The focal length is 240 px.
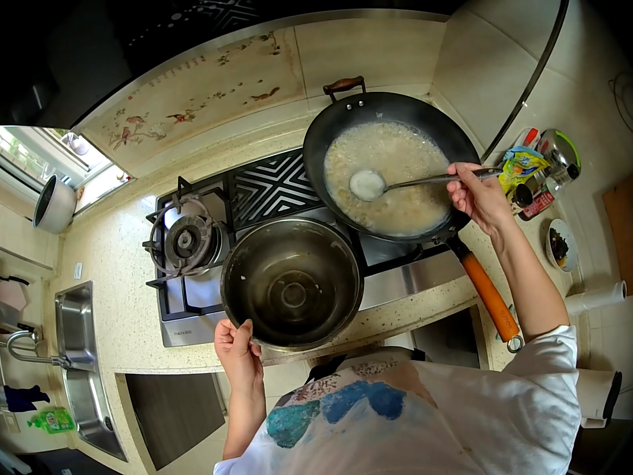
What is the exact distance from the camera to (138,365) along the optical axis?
468mm

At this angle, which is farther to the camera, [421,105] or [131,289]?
[131,289]

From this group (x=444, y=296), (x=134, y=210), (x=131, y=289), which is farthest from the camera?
(x=134, y=210)

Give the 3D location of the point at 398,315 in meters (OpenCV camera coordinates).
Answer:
(0.177, 0.165, 0.479)

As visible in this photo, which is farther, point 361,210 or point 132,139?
point 132,139

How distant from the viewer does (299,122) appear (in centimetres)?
63.3

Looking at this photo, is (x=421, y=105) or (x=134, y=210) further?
(x=134, y=210)

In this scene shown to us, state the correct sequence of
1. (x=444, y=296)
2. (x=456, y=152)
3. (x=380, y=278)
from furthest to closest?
(x=380, y=278), (x=444, y=296), (x=456, y=152)

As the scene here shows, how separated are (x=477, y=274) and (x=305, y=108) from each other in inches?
22.62

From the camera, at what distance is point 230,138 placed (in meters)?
0.621

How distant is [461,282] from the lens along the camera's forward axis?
484 mm

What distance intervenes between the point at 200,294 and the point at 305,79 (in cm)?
59.0

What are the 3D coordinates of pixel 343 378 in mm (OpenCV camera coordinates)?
(42, 204, 312)

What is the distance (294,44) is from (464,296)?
0.678m

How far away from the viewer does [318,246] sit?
0.496 metres

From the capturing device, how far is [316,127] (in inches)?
17.02

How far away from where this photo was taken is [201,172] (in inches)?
25.70

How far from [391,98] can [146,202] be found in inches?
29.84

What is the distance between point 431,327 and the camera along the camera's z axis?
1066 millimetres

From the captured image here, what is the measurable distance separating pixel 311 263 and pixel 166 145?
1.732 feet

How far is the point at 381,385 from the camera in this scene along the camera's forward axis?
0.847 feet

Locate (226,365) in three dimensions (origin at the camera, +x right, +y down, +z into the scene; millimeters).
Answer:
(-129, 186, 303)

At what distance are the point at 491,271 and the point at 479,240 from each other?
3.26 inches
